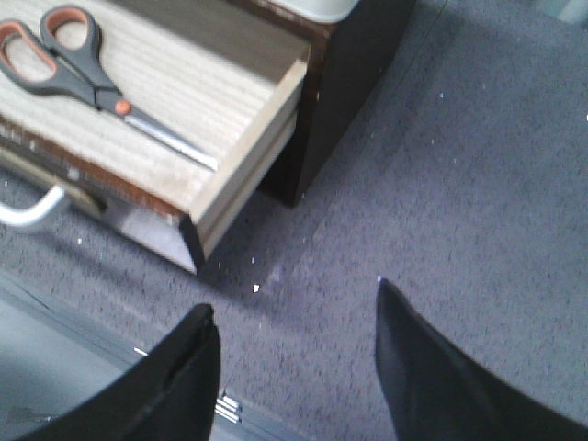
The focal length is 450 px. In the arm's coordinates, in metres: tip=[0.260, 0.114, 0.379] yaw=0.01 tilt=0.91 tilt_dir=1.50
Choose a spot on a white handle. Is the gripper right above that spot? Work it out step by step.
White handle: pixel (29, 220)
Where the gripper would land: (269, 434)
Gap right in the picture ≈ -0.137 m
Gap up in the picture ≈ 0.092 m
Picture right, in the arm's axes = (cos(yaw), sin(yaw)) = (cos(0.01), sin(0.01)) = (1.000, 0.010)
Picture up, in the arm's axes = (-sin(yaw), cos(yaw)) = (-0.010, 1.000)
Move = gap right · picture right + gap up · picture up = -0.137 · (1.000, 0.010) + 0.092 · (-0.010, 1.000) = (-0.138, 0.091) m
New position = tip + move = (0.260, 0.114) + (-0.138, 0.091) = (0.122, 0.205) m
Length of the move = √((-0.138)² + 0.091²) = 0.165 m
Lined up (within 0.02 m)? 0.165 ≥ 0.02, so no
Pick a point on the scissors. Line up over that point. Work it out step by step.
Scissors: pixel (80, 78)
Where the gripper would land: (269, 434)
Gap right in the picture ≈ -0.138 m
Gap up in the picture ≈ 0.207 m
Picture right, in the arm's axes = (cos(yaw), sin(yaw)) = (cos(0.01), sin(0.01)) = (1.000, 0.010)
Picture up, in the arm's axes = (-sin(yaw), cos(yaw)) = (-0.010, 1.000)
Move = gap right · picture right + gap up · picture up = -0.138 · (1.000, 0.010) + 0.207 · (-0.010, 1.000) = (-0.140, 0.206) m
New position = tip + move = (0.260, 0.114) + (-0.140, 0.206) = (0.120, 0.320) m
Length of the move = √((-0.140)² + 0.206²) = 0.249 m
Already lined up (within 0.02 m)? 0.249 ≥ 0.02, so no
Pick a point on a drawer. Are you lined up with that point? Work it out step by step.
Drawer: pixel (221, 83)
Where the gripper would land: (269, 434)
Gap right in the picture ≈ -0.043 m
Gap up in the picture ≈ 0.219 m
Picture right, in the arm's axes = (cos(yaw), sin(yaw)) = (cos(0.01), sin(0.01)) = (1.000, 0.010)
Picture up, in the arm's axes = (-sin(yaw), cos(yaw)) = (-0.010, 1.000)
Move = gap right · picture right + gap up · picture up = -0.043 · (1.000, 0.010) + 0.219 · (-0.010, 1.000) = (-0.045, 0.219) m
New position = tip + move = (0.260, 0.114) + (-0.045, 0.219) = (0.215, 0.333) m
Length of the move = √((-0.045)² + 0.219²) = 0.224 m
Lined up (within 0.02 m)? 0.224 ≥ 0.02, so no
